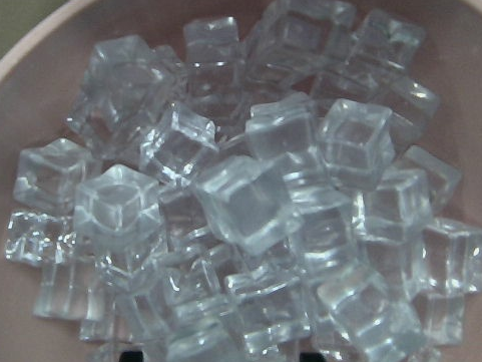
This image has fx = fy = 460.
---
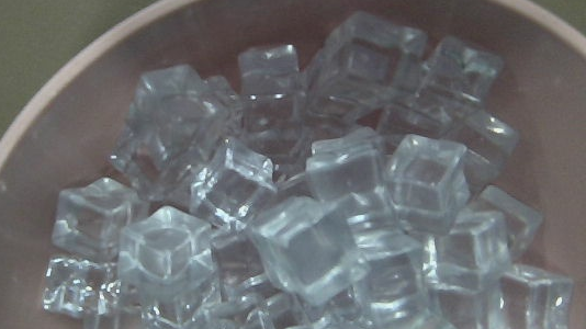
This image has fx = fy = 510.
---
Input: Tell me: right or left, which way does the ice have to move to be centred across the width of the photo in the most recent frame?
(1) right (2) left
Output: (1) right
